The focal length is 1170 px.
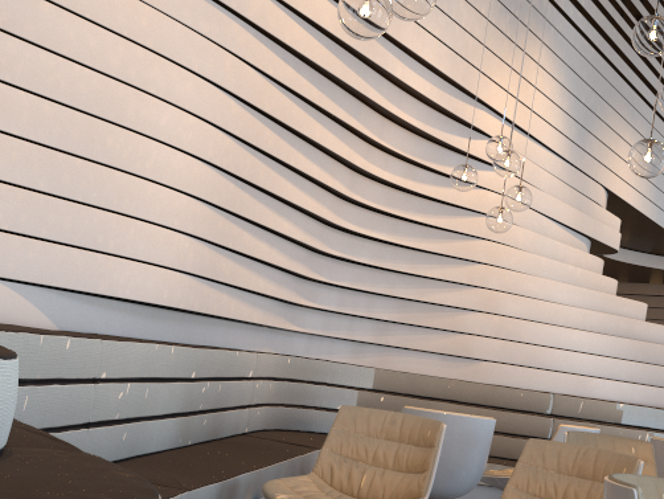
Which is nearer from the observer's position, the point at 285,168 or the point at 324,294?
the point at 285,168

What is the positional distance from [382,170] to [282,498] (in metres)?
3.54

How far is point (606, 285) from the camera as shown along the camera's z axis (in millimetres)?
10233

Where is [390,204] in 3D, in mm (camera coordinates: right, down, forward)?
(406, -304, 8109)

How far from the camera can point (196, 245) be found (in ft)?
18.8

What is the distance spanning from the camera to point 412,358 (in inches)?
342

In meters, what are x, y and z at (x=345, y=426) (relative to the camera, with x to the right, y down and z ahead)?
(0.06, 0.79, 5.18)

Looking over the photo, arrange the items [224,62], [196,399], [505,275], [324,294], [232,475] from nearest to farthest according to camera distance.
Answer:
[232,475], [224,62], [196,399], [324,294], [505,275]

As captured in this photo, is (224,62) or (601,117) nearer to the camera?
(224,62)

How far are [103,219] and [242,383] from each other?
7.91 feet

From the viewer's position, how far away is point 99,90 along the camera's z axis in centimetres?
487

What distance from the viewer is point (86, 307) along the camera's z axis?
5.04 metres

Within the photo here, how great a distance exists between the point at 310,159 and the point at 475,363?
2.66 m

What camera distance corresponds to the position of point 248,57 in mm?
5891

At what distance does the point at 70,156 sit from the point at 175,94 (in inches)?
29.7

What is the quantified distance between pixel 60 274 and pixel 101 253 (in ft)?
1.59

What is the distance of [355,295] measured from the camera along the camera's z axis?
8406mm

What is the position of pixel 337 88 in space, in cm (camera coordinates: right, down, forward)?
(3, -93, 690)

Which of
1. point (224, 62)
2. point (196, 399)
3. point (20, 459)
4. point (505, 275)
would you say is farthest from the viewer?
point (505, 275)

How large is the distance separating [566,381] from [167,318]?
165 inches

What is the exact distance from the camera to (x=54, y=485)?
1.75 meters

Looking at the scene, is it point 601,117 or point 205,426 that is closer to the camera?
point 205,426

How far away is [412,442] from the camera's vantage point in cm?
507
